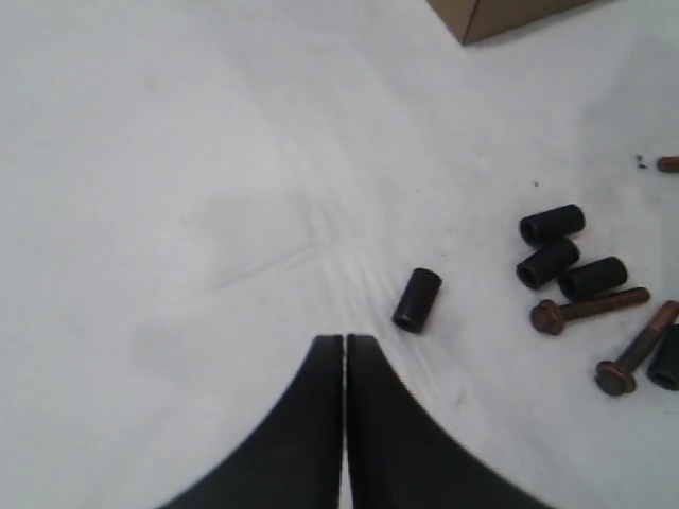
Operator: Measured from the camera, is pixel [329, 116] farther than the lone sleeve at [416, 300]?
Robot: yes
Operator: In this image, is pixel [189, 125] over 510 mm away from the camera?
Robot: no
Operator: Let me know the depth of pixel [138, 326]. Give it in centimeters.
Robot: 28.2 cm
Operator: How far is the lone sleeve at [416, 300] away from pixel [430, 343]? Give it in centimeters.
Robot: 2.6 cm
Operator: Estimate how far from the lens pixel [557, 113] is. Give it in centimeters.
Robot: 36.7 cm
